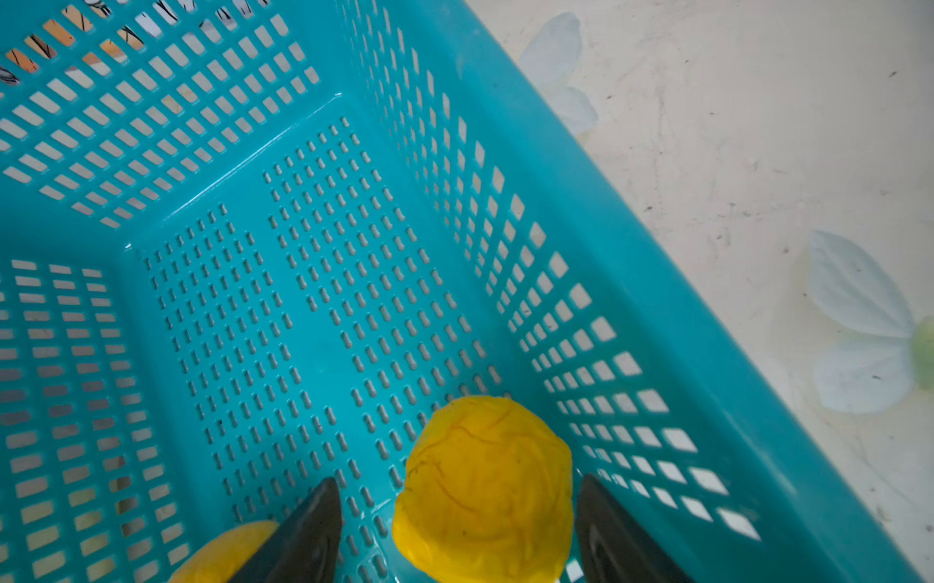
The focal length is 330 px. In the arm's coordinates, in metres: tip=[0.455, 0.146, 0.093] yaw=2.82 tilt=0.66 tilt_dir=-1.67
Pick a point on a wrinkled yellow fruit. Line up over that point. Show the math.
Wrinkled yellow fruit: pixel (484, 511)
Where the gripper would land: (461, 480)
Gap right in the image ≈ 0.007 m
Gap up in the image ≈ -0.009 m
Image right, in the arm's axes = (cos(yaw), sin(yaw)) = (cos(2.82), sin(2.82)) = (-0.949, 0.316)
Image up, in the arm's axes = (-sin(yaw), cos(yaw)) = (-0.316, -0.949)
Move = gap right × image right + gap up × image up = 0.007 × (-0.949, 0.316) + (-0.009) × (-0.316, -0.949) = (-0.004, 0.011) m
Target = tip + move = (0.455, 0.146) + (-0.004, 0.011) = (0.451, 0.157) m
Distance to move = √((-0.004)² + 0.011²) = 0.012 m
Lined up already (within 0.02 m)? 0.012 < 0.02, so yes
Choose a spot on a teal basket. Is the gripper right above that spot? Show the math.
Teal basket: pixel (319, 235)
Where the gripper would land: (461, 480)
Gap right in the image ≈ -0.100 m
Gap up in the image ≈ 0.112 m
Image right, in the arm's axes = (cos(yaw), sin(yaw)) = (cos(2.82), sin(2.82)) = (-0.949, 0.316)
Image up, in the arm's axes = (-sin(yaw), cos(yaw)) = (-0.316, -0.949)
Move = gap right × image right + gap up × image up = -0.100 × (-0.949, 0.316) + 0.112 × (-0.316, -0.949) = (0.060, -0.138) m
Target = tip + move = (0.455, 0.146) + (0.060, -0.138) = (0.515, 0.008) m
Distance to move = √(0.060² + (-0.138)²) = 0.150 m
Lined up (within 0.02 m)? 0.150 ≥ 0.02, so no
